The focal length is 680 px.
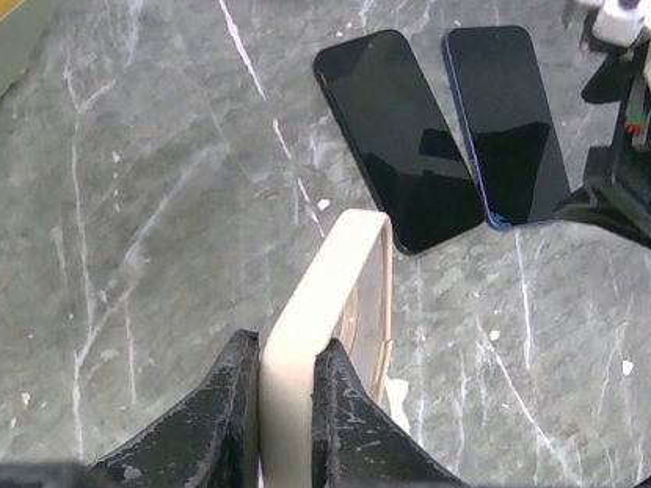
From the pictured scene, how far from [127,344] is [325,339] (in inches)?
10.80

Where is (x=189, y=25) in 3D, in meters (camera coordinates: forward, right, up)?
(0.432, -0.086, 0.137)

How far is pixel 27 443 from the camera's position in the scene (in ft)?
1.146

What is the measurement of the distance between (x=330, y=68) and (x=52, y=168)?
7.26 inches

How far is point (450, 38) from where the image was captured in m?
0.483

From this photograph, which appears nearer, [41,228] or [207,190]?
[41,228]

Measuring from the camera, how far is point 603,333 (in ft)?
1.546

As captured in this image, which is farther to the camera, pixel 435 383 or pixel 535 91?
pixel 535 91

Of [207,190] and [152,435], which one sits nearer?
[152,435]

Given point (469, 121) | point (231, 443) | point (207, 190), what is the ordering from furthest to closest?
point (469, 121)
point (207, 190)
point (231, 443)

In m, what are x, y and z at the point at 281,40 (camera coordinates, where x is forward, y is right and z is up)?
(0.449, -0.029, 0.133)

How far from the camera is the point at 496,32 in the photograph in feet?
1.630

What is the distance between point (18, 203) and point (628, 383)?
41.1 centimetres

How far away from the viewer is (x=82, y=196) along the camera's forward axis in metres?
0.387

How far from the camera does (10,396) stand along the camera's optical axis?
352 millimetres

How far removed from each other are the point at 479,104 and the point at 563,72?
0.087 meters

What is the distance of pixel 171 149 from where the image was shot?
1.344 ft

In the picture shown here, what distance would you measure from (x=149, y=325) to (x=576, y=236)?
30.1 centimetres

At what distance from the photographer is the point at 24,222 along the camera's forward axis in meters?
0.375

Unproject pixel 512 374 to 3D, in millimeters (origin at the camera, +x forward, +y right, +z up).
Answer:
(443, 123, -86)

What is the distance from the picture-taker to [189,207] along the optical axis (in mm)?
404

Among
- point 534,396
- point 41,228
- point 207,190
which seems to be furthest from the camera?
point 534,396

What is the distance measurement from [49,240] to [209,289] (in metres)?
0.093
